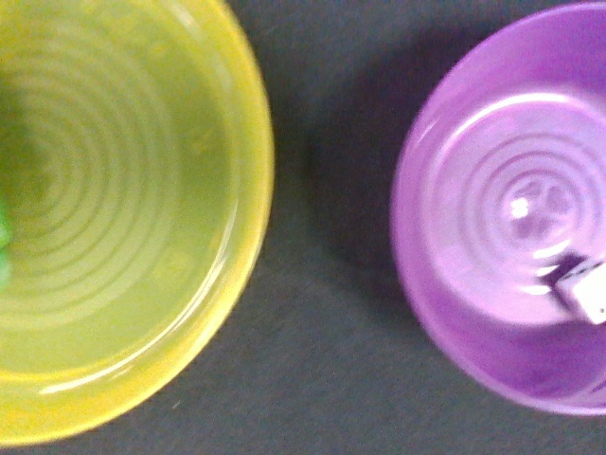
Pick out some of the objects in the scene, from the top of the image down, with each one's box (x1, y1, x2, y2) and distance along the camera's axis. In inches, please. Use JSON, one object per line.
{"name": "yellow plastic plate", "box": [0, 0, 273, 446], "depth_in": 8.5}
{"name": "purple plastic cup", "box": [391, 4, 606, 414], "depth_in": 8.6}
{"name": "white die", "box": [556, 259, 606, 325], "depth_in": 8.1}

